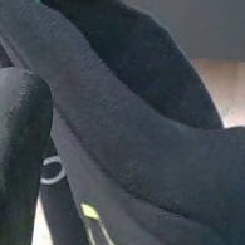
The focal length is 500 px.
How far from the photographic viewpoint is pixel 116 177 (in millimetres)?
139

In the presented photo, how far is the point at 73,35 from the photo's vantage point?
151 mm

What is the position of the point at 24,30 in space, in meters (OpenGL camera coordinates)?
(-0.029, 0.027, -0.148)

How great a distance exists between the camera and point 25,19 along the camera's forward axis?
0.15 meters

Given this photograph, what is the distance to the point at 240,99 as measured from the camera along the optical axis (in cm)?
110.0

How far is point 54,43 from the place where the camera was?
0.15 metres

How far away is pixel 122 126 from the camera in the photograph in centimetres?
14.1

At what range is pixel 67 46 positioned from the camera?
147mm

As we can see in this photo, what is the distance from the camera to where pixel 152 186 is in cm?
13.9

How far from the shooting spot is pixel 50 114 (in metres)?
0.10
